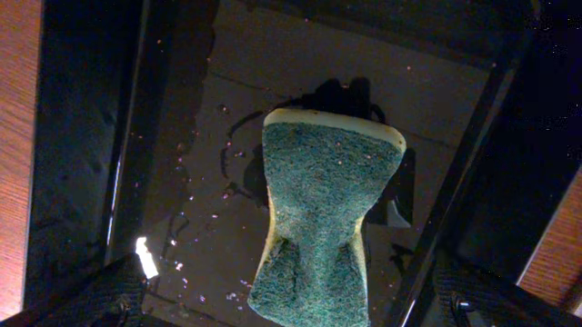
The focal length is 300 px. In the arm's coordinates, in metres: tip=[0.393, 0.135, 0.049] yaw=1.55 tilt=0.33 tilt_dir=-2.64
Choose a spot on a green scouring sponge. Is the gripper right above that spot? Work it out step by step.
Green scouring sponge: at (324, 209)
Going straight down, the gripper lands at: (300, 233)
Error right in the picture ≈ 0.010 m
Error up in the picture ≈ 0.011 m
Picture right, in the arm's axes = (cos(yaw), sin(yaw)) = (cos(1.55), sin(1.55)) = (0.021, 1.000)
Picture up, in the arm's axes = (-sin(yaw), cos(yaw)) = (-1.000, 0.021)
Move = error right × picture right + error up × picture up = 0.010 × (0.021, 1.000) + 0.011 × (-1.000, 0.021) = (-0.011, 0.010) m
Goal = tip + move = (0.393, 0.135) + (-0.011, 0.010) = (0.382, 0.145) m
Distance to move = √((-0.011)² + 0.010²) = 0.015 m
Lined up (within 0.02 m)? 0.015 < 0.02, so yes
